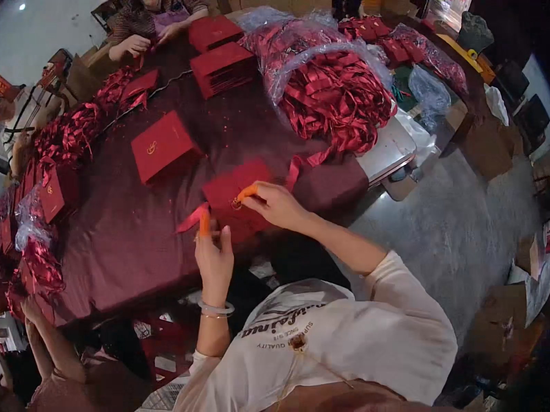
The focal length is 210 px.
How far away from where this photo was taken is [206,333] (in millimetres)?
320

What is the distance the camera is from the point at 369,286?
1.184 feet

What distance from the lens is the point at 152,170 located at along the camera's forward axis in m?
0.40

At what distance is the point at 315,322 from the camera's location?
26.5 cm

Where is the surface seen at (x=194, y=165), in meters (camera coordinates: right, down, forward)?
(-0.182, -0.093, 0.452)

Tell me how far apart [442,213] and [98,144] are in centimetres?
198.1

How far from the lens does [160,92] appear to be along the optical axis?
53.2 centimetres

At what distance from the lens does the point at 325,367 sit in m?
0.18

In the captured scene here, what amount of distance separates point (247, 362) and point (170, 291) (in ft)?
4.20

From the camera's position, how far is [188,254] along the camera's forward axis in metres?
0.40

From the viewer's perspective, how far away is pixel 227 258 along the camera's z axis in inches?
13.24

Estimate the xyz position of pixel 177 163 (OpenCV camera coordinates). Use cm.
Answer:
(-22.8, -10.3, 45.4)

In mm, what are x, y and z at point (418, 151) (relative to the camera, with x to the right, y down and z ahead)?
(581, -214, 679)

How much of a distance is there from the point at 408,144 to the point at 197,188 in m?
0.54

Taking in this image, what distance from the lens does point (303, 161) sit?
0.45 meters
